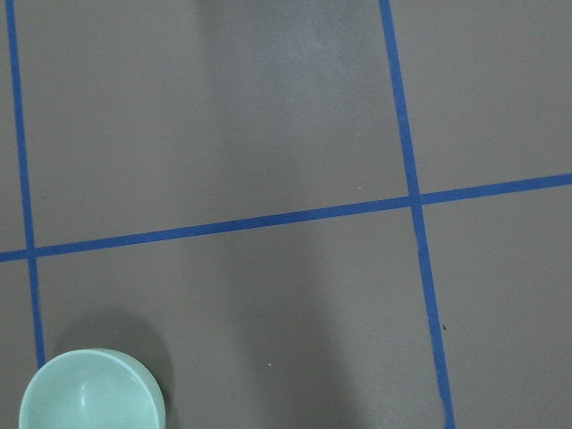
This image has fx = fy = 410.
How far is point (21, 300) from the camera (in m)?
0.44
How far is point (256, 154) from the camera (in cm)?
41.1
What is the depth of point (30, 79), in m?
0.45
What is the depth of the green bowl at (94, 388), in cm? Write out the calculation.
Actual size ≈ 12.1 cm
Edges: (27, 388), (158, 388)
Apparent size = 158 - 27 = 131 px
Distance from the camera = focal length × actual size / apparent size = 410 × 12.1 / 131 = 37.9 cm
